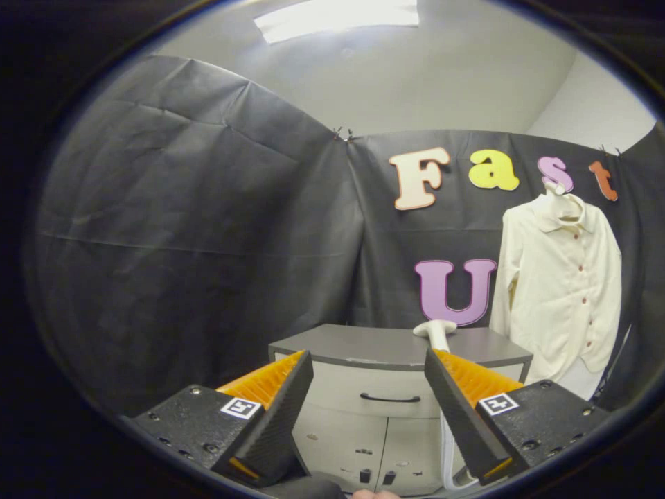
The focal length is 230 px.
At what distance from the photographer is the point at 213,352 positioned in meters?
0.425

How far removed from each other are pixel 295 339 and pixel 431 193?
803 millimetres

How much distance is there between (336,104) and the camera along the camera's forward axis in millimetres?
1666

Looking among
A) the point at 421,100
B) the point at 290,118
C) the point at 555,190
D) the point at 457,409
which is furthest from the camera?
the point at 421,100

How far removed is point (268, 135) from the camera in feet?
1.988

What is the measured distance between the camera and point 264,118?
0.586m

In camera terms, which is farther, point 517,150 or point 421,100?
point 421,100

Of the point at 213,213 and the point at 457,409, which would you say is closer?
the point at 457,409

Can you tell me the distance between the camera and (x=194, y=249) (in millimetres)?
427

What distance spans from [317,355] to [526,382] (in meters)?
0.489

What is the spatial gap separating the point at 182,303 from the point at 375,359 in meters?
0.405

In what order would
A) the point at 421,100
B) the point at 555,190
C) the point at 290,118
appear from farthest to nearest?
the point at 421,100 → the point at 290,118 → the point at 555,190

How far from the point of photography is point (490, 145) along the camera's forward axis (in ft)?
2.601

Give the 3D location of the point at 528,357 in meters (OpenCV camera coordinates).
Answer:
(0.315, 0.208, 0.229)

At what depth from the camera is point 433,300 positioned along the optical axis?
2.523 feet

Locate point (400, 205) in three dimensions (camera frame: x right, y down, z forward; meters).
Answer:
(0.278, -0.215, 0.907)

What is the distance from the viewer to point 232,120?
1.568 feet

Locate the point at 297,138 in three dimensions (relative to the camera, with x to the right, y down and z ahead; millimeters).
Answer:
(-145, -459, 730)

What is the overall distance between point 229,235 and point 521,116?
3.010m

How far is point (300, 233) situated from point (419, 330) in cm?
47.7

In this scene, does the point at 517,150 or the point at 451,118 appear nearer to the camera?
the point at 517,150

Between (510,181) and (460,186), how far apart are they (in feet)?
0.791

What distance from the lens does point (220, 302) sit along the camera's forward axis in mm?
472
